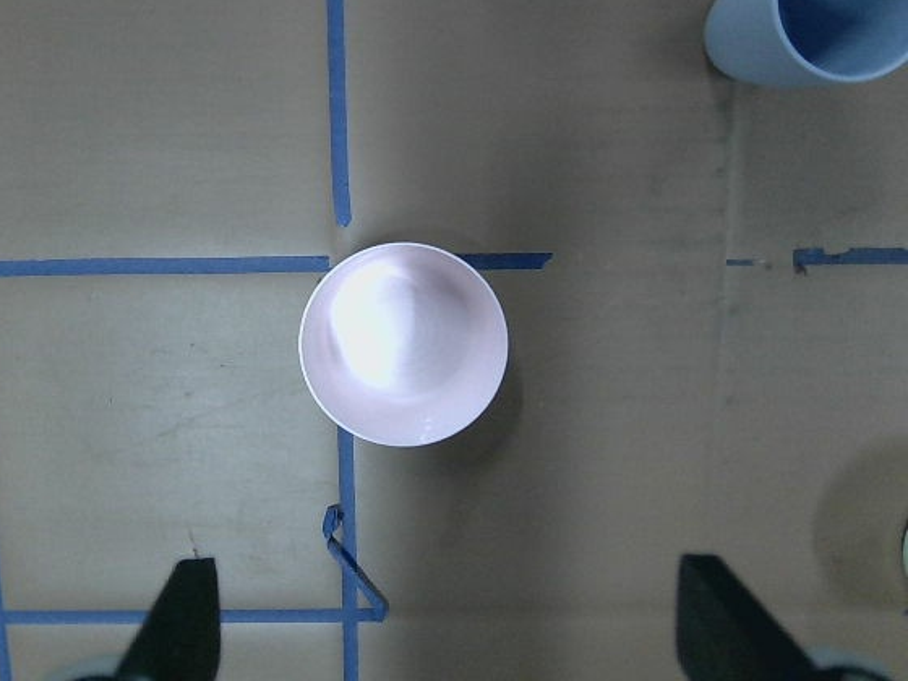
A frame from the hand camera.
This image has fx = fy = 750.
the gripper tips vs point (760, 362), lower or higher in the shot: lower
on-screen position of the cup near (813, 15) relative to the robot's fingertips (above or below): above
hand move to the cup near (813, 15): right 220 millimeters, up 185 millimeters, forward 274 millimeters
